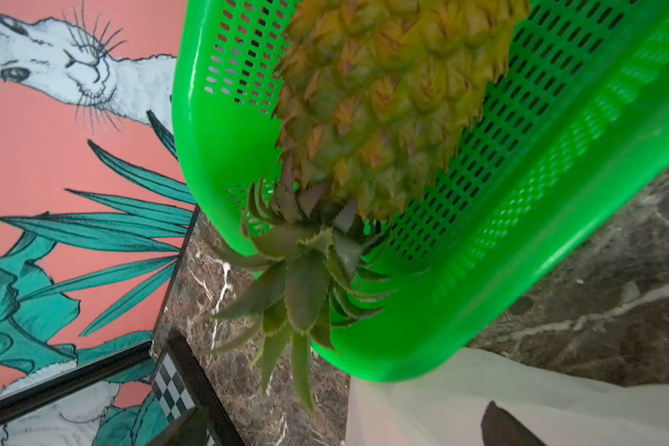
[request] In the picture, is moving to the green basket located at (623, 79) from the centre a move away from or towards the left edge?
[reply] away from
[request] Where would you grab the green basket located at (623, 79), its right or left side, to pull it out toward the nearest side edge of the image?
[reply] right
